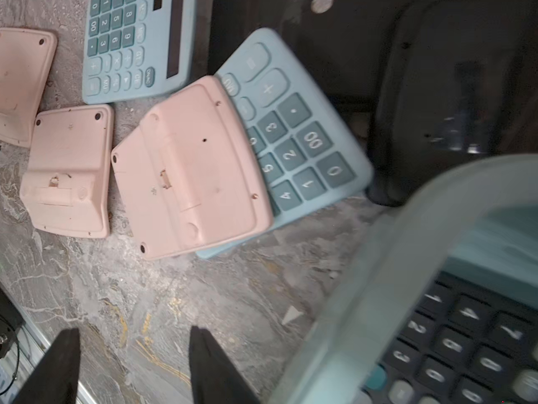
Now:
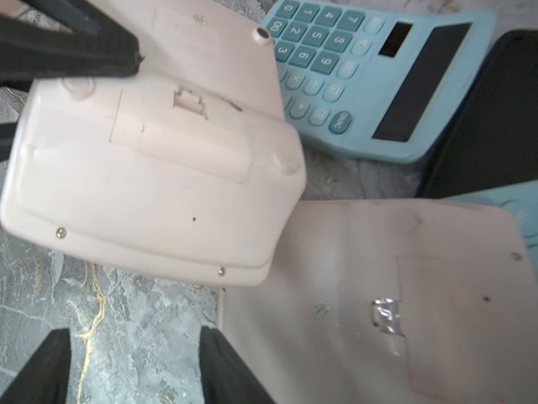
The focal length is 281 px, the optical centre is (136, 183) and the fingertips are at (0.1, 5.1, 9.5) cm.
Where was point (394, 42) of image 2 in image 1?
out of view
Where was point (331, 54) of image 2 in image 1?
[129, 28]
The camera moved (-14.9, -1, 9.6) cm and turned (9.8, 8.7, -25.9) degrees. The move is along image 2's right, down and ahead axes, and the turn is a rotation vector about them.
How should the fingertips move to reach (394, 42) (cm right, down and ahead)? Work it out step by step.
In image 1: out of view, so can't triangulate
Estimated depth ≈ 20.9 cm
Right of the camera ≈ 19.3 cm
Down from the camera ≈ -9.8 cm
Offset = (right, down, depth) - fingertips = (19.3, -9.8, 20.9) - (0.1, 5.1, 9.5) = (19.2, -14.9, 11.4) cm
Between the fingers? no
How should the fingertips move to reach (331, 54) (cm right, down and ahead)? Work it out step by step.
In image 1: (129, 28)
Lens distortion: small
With the camera's turn undone = (129, 28) rotated by (-9.8, -8.7, 25.9) degrees = (143, 87)
Disparity in x = 143 - 331 = -188 px
Pixels from centre = 143 - 136 = 7 px
Depth = (focal length × move right - pixels from centre × move ahead) / disparity = (281 × (-14.9) - 7 × 9.6) / (-188) = (-4186.9 - 67.2) / (-188) = -4254.1 / (-188) = 22.6 cm
Right of the camera ≈ 15.7 cm
Down from the camera ≈ -9.7 cm
Offset = (right, down, depth) - fingertips = (15.7, -9.7, 22.6) - (0.1, 5.1, 9.5) = (15.6, -14.8, 13.1) cm
Between the fingers? no
